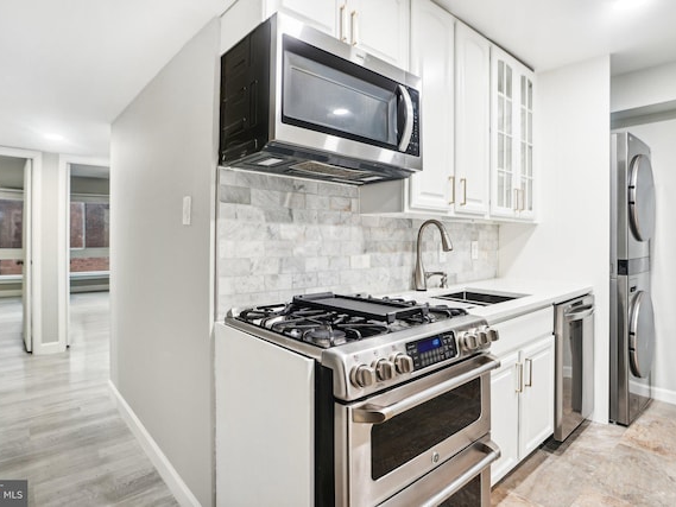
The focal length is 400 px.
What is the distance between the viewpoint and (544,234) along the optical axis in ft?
9.79

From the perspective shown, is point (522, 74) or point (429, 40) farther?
point (522, 74)

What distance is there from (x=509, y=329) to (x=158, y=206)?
6.26 feet

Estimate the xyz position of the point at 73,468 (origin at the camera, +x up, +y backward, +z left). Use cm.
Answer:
(-120, -216, 148)

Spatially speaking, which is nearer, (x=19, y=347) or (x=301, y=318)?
(x=301, y=318)

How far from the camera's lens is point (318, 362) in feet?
3.62

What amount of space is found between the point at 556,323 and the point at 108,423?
2955 millimetres

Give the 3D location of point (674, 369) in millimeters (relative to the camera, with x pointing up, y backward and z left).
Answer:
(-864, -3024, -2490)

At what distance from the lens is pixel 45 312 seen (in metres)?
4.26

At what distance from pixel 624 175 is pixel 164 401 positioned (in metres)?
3.09

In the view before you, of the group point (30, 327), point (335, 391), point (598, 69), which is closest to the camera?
point (335, 391)

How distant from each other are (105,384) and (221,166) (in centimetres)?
285

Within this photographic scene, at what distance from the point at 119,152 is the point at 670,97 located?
3909 mm

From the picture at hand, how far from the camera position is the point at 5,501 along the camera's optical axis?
5.83 ft

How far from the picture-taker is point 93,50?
199 centimetres

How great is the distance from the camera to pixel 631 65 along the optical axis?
2.85 m

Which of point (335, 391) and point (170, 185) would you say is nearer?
point (335, 391)

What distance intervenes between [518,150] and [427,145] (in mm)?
1098

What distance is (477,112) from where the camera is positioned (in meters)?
2.30

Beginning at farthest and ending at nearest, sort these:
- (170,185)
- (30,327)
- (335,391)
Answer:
(30,327)
(170,185)
(335,391)

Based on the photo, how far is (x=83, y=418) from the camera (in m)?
2.76

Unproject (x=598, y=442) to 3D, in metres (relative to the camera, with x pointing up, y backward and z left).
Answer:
(-1.13, -2.43, -1.56)

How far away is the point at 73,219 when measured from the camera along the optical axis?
8.47m
